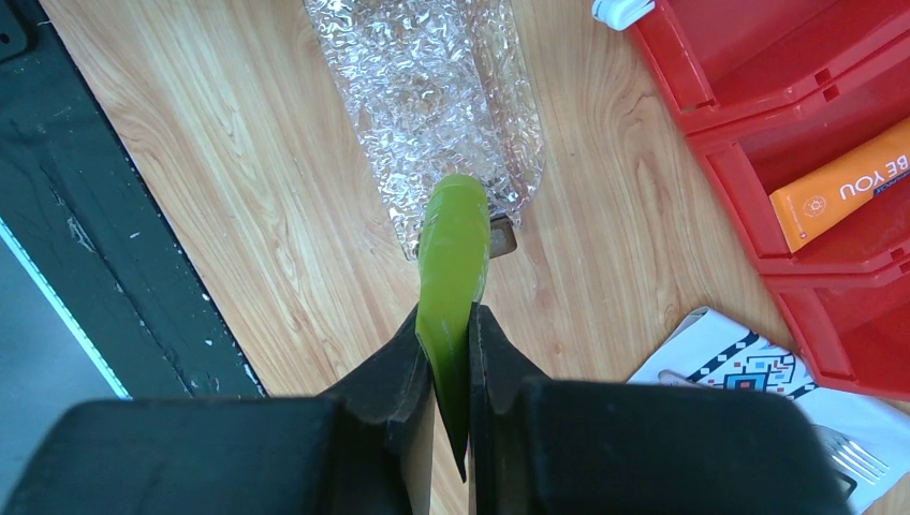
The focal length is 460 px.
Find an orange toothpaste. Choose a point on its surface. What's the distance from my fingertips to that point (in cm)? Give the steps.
Where the fingertips would meet: at (431, 310), depth ≈ 14.9 cm
Orange toothpaste: at (817, 201), depth ≈ 29.7 cm
Forward = object depth − fingertip depth = 29.7 − 14.9 = 14.8 cm
Right of the fingertips ≈ 24.5 cm
Down from the fingertips ≈ -5.3 cm
Distance = √(forward² + right² + down²) = √(14.8² + 24.5² + (-5.3)²) = 29.1 cm
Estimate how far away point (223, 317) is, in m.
0.39
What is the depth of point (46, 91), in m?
0.32
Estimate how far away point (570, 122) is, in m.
0.33
